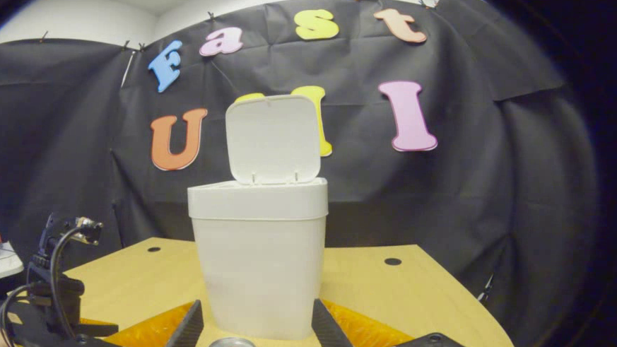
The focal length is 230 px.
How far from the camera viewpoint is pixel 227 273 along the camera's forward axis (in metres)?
0.28

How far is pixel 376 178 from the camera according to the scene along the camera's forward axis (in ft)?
2.46

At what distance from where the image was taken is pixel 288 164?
45.8 centimetres

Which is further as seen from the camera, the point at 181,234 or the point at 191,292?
the point at 181,234

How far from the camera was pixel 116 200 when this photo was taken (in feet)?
2.73

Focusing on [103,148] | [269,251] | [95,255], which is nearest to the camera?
[269,251]

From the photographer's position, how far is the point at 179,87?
2.964 ft

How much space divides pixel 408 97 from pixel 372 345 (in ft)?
2.73

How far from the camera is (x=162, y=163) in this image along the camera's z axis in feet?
2.82

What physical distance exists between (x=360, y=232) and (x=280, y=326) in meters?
0.55

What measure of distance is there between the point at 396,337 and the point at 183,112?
1.09 m

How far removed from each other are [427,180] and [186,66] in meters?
1.21

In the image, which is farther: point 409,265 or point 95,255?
point 95,255

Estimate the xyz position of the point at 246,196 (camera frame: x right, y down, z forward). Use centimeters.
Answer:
(-7.7, 3.1, 27.1)

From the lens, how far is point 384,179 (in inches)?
29.30

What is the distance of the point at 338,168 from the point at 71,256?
125.5 centimetres

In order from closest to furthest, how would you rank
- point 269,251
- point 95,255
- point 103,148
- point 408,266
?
point 269,251
point 408,266
point 95,255
point 103,148

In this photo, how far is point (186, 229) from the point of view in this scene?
2.772 feet

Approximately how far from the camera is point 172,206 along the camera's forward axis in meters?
0.84

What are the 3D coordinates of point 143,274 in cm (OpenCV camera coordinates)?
(-47.6, 32.8, 46.7)

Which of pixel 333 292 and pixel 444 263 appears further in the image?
pixel 444 263

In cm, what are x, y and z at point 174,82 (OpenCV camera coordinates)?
(-62.9, -56.1, 90.8)

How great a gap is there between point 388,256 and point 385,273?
0.12 metres
